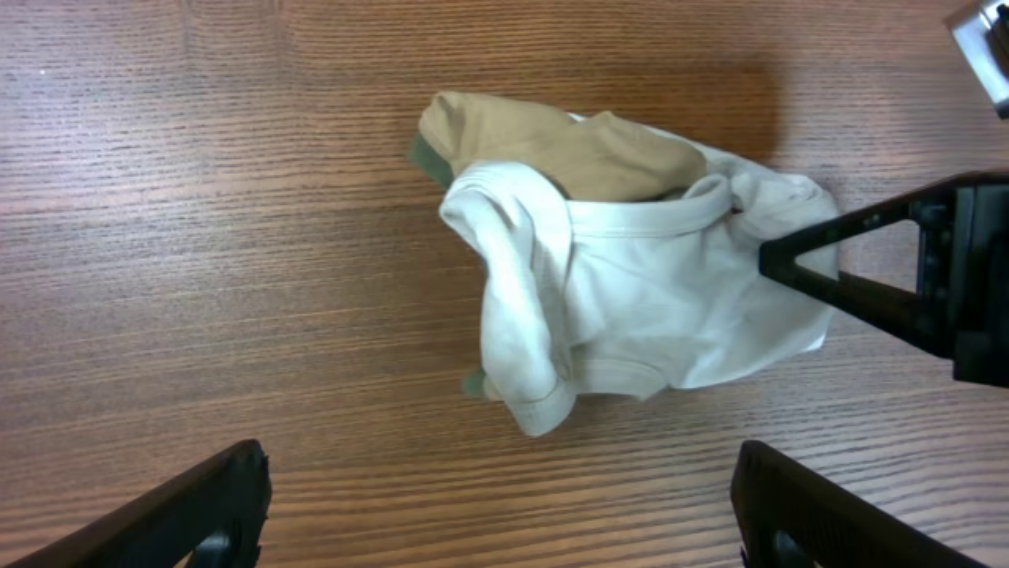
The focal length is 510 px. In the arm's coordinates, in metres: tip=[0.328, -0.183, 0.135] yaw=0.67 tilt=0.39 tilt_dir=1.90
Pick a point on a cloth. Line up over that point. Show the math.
Cloth: pixel (607, 160)
Going straight down, the gripper lands at: (460, 328)
Offset right in the picture ≈ 0.059 m
Offset up in the picture ≈ 0.074 m
Picture right, in the arm's axes = (cos(yaw), sin(yaw)) = (cos(0.67), sin(0.67)) = (0.784, 0.621)
Picture up, in the arm's axes = (-sin(yaw), cos(yaw)) = (-0.621, 0.784)
Move = offset right · picture right + offset up · picture up = 0.059 · (0.784, 0.621) + 0.074 · (-0.621, 0.784) = (0.000, 0.095) m
Goal = tip + move = (0.328, -0.183) + (0.000, 0.095) = (0.328, -0.088) m
Length of the move = √(0.000² + 0.095²) = 0.095 m
Lined up already (within 0.02 m)? 0.095 ≥ 0.02, so no
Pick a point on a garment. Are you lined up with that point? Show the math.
Garment: pixel (632, 308)
Going straight down, the gripper lands at: (460, 328)
Offset right in the picture ≈ 0.076 m
Offset up in the picture ≈ 0.012 m
Picture right, in the arm's axes = (cos(yaw), sin(yaw)) = (cos(0.67), sin(0.67)) = (0.784, 0.621)
Picture up, in the arm's axes = (-sin(yaw), cos(yaw)) = (-0.621, 0.784)
Move = offset right · picture right + offset up · picture up = 0.076 · (0.784, 0.621) + 0.012 · (-0.621, 0.784) = (0.052, 0.057) m
Goal = tip + move = (0.328, -0.183) + (0.052, 0.057) = (0.380, -0.126) m
Length of the move = √(0.052² + 0.057²) = 0.077 m
Lined up (within 0.02 m)? 0.077 ≥ 0.02, so no
